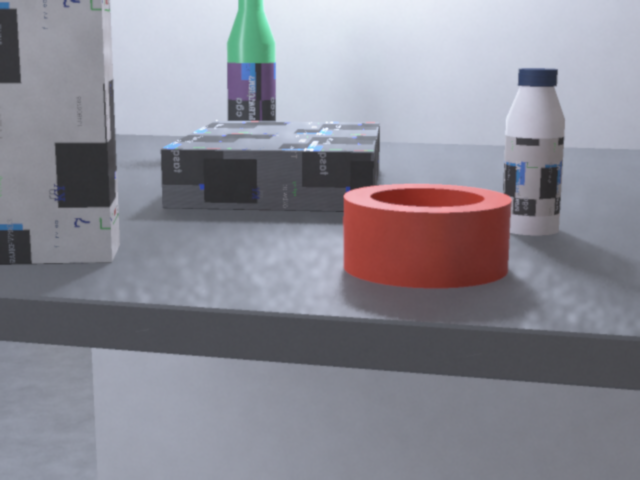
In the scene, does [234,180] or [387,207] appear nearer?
[387,207]

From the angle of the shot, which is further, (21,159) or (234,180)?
(234,180)

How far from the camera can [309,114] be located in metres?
1.40

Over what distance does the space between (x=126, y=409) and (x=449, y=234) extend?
1.07 metres

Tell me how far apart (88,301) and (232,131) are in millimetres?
449

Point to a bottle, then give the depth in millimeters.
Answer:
(534, 153), 755 millimeters

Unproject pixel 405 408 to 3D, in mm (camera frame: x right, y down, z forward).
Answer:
(127, 250, 1460)

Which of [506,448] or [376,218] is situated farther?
[506,448]

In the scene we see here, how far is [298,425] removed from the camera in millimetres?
1502

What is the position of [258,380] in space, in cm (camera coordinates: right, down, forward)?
(-9.4, 21.4, 150.1)

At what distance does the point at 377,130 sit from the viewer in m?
1.02

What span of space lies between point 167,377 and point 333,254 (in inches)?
35.13

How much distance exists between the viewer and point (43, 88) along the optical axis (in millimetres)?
643

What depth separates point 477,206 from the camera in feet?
2.04

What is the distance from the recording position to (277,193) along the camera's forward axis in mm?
862

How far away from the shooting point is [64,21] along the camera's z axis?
63.5cm

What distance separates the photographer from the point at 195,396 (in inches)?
60.22

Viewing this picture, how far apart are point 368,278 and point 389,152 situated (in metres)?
0.66
